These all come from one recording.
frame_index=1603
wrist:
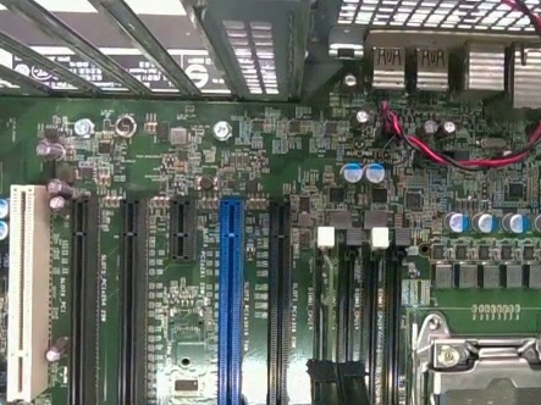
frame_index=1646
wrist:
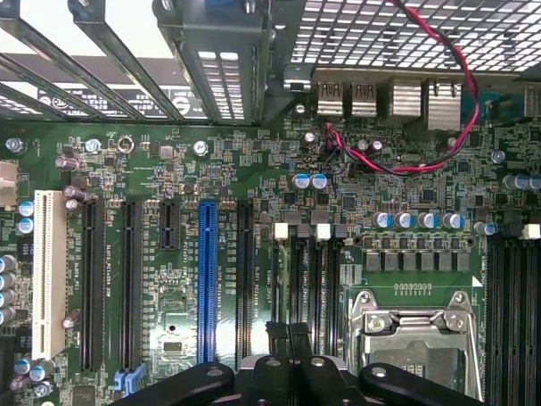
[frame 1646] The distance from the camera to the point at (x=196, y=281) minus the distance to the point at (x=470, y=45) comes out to 2.2 inches.
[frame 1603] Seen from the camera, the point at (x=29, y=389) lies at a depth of 7.9 inches.
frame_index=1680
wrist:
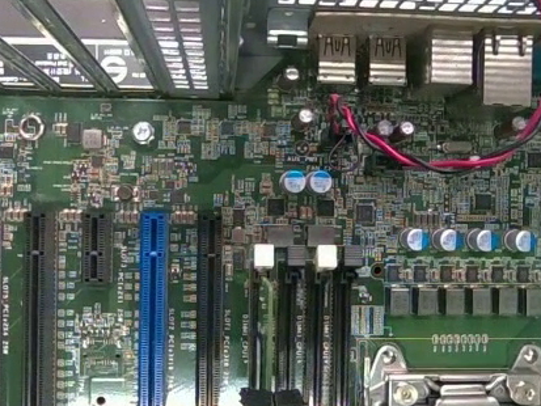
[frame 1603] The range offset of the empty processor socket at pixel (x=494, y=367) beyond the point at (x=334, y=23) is 1.1 inches.
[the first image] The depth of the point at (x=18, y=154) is 8.4 inches.
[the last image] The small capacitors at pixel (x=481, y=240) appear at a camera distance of 7.7 inches.
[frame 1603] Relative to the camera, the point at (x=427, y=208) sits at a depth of 8.1 inches.
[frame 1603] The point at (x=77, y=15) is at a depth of 4.8 inches.
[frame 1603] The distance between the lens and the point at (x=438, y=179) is 8.1 inches.
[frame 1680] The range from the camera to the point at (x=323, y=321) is 7.6 inches.
